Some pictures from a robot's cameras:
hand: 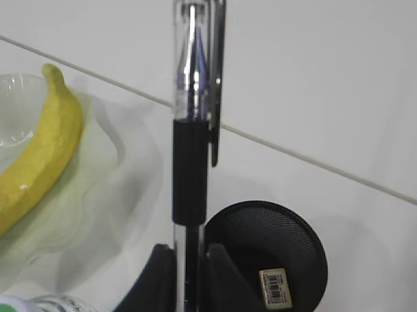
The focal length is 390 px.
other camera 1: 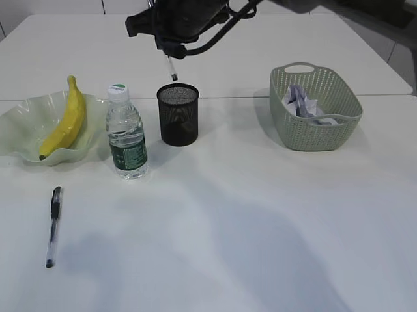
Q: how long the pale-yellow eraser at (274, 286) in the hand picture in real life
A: 1.3 in
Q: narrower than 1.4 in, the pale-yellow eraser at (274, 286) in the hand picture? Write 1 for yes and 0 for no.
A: 1
